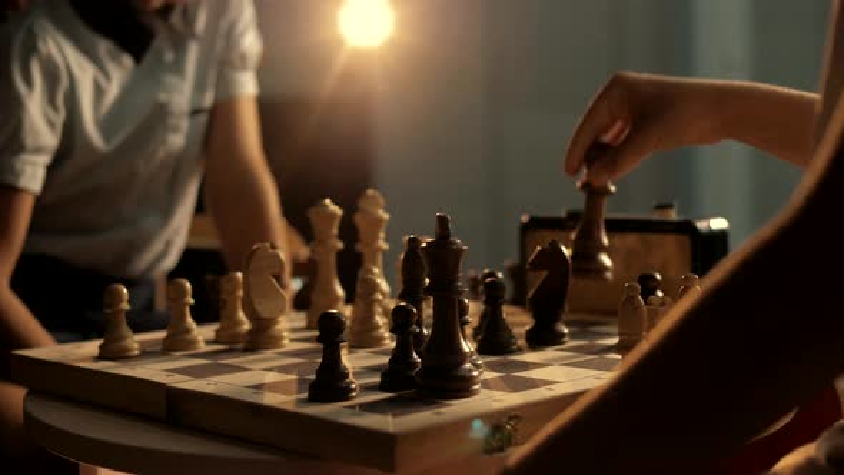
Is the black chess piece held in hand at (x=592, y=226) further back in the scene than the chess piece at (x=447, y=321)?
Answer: Yes.
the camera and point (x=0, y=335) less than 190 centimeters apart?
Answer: Yes.
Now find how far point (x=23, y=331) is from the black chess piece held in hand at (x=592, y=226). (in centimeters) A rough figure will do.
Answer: 43
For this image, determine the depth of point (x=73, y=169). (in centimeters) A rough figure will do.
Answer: 122
